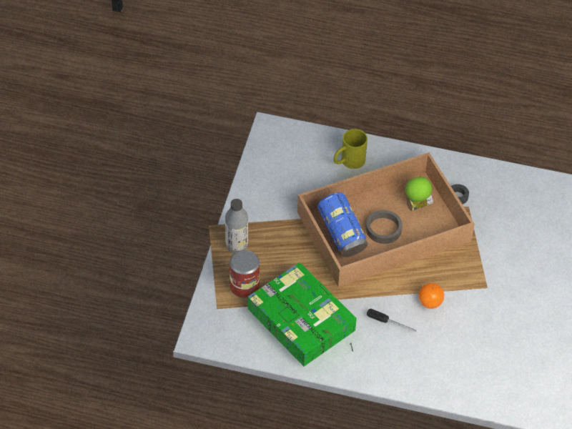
Operator: So how far away from us is the mug at pixel column 352, row 149 in this picture?
Robot: 13.1 ft
Operator: Camera-to-spot at column 382, row 214 range?
Robot: 12.9 ft
Operator: What's the z-distance of the can at pixel column 244, row 273 from the camera?
Robot: 12.2 ft
Operator: How far is the mug at pixel column 352, row 149 away from the can at pixel column 244, row 273?
Robot: 1.7 ft
